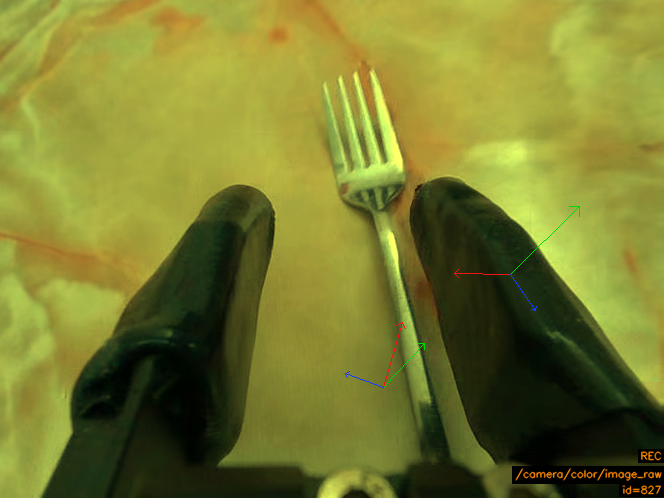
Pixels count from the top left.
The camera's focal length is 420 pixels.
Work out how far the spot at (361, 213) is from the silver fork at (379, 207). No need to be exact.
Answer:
6mm
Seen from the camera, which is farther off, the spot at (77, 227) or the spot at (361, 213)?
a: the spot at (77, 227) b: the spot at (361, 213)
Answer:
a
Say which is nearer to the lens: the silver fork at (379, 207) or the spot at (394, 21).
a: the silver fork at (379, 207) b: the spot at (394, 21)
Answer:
a
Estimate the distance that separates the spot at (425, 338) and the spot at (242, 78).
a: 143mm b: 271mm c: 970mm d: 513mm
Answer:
a
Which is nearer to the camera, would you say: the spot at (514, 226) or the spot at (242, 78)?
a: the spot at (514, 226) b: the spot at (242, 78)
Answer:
a
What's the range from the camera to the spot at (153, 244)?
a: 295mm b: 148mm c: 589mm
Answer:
b
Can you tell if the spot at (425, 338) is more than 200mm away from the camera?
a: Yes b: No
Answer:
b
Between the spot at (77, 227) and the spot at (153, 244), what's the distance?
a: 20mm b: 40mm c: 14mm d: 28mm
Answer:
b
